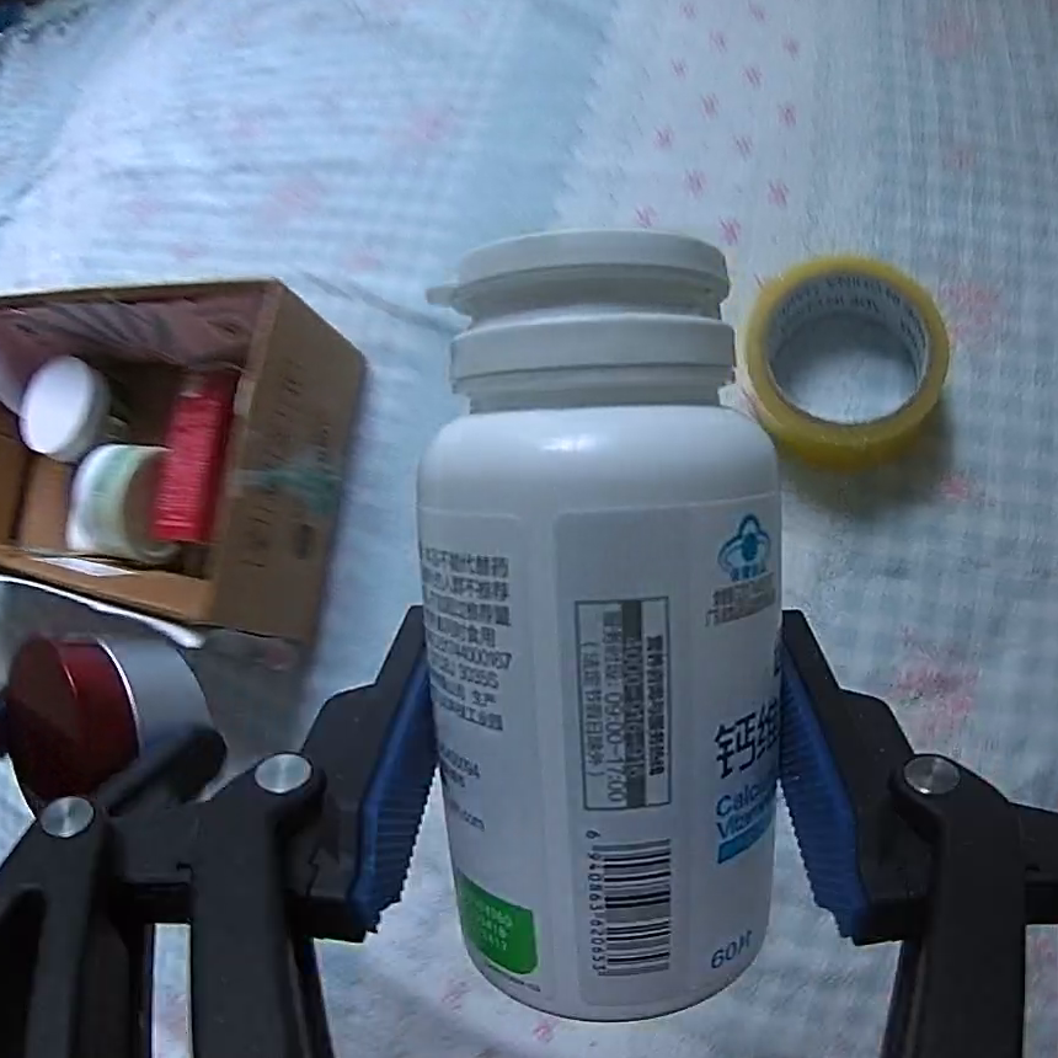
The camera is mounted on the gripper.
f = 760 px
Considering only the image's vertical axis, to reach the white pill bottle, which way does the tape roll need to move? down
Is the width of the white pill bottle over 9.7 cm? Yes or no? no
Depth from the camera, the white pill bottle as reference: is the tape roll closer or farther? farther
If the tape roll were picked up and set down at the white pill bottle, which way would it have moved across the image: left or right? left
